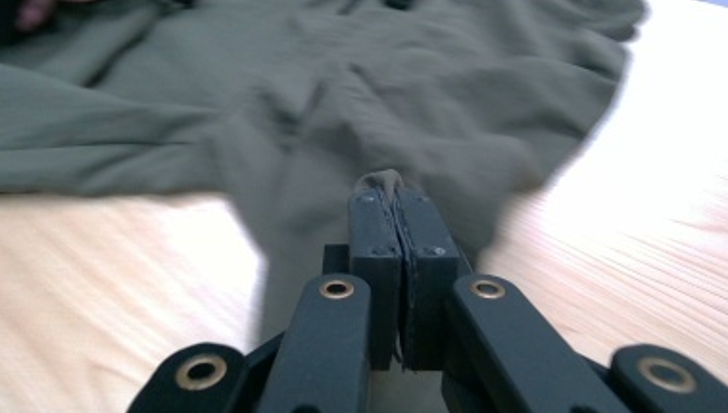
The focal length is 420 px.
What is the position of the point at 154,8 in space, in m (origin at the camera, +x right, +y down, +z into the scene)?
(-0.164, -0.155, 0.317)

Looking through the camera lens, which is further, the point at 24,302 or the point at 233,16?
the point at 233,16

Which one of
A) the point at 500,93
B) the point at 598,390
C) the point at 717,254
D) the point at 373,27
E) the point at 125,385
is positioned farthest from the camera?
the point at 373,27

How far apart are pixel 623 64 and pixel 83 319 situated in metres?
0.354

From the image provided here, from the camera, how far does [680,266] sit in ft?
0.660

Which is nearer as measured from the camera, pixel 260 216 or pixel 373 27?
pixel 260 216

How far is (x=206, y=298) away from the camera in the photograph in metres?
0.189

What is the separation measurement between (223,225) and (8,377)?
0.345ft

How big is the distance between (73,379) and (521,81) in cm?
27.6

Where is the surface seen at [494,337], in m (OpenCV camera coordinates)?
(0.019, 0.019, 0.061)

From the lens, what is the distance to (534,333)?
61 millimetres

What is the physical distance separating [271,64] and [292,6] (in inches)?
3.13

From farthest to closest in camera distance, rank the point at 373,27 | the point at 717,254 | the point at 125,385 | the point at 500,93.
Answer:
the point at 373,27
the point at 500,93
the point at 717,254
the point at 125,385

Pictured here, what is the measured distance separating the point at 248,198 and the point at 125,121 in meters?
0.091

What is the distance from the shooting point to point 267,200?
213 mm

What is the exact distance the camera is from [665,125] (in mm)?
258

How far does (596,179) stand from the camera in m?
0.232

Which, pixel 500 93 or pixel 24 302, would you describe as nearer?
pixel 24 302

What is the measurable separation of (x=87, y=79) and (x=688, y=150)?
38.3cm

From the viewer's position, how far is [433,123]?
23.5 cm

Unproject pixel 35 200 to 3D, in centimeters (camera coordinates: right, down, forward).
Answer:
(-17.8, -0.3, 22.0)

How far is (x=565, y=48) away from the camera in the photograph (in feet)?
0.954

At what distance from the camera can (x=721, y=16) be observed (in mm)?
333
